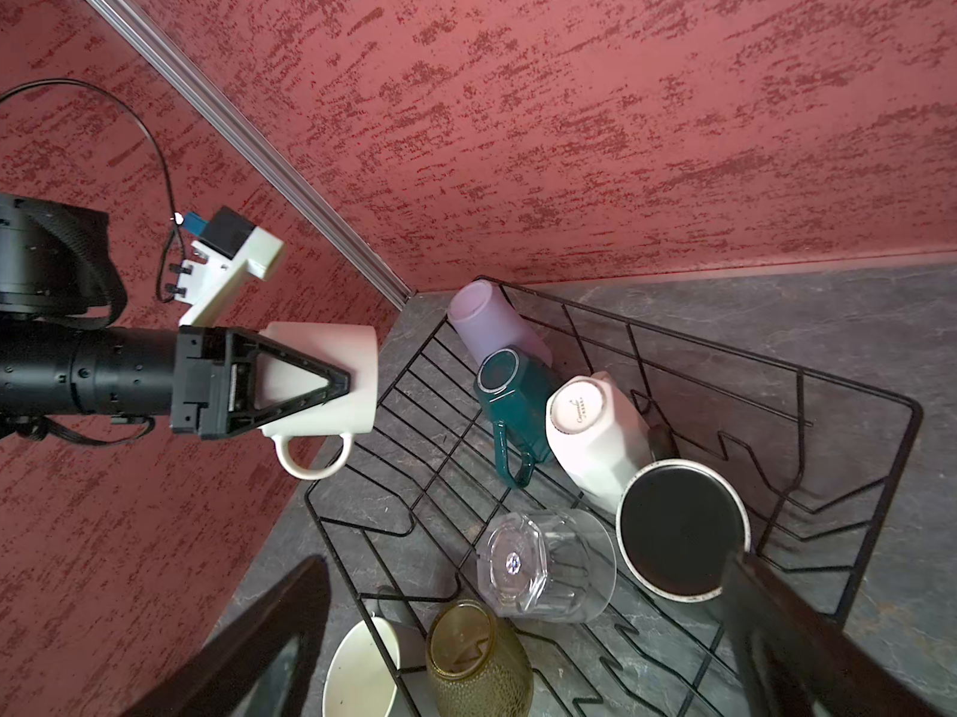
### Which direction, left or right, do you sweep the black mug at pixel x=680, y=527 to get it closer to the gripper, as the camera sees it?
Left

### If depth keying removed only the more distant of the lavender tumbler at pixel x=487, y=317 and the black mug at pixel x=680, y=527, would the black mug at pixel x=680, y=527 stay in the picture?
Yes

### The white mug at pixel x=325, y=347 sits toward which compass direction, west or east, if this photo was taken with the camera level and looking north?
West

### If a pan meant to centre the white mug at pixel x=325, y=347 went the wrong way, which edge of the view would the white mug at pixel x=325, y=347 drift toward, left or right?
Left

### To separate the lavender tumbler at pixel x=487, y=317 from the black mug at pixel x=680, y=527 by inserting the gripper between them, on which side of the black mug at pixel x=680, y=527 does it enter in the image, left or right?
Left

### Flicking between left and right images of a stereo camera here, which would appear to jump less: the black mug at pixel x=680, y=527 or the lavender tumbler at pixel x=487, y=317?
The lavender tumbler

